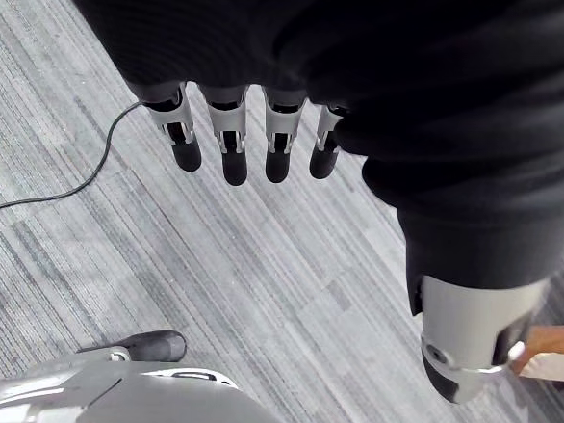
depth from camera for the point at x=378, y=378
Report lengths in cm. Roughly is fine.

It's 63 centimeters away.

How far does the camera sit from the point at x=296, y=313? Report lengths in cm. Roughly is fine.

Approximately 61 centimeters.

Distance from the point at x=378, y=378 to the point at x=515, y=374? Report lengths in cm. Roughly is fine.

Just about 42 centimeters.

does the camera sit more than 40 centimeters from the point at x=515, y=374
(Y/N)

Y.

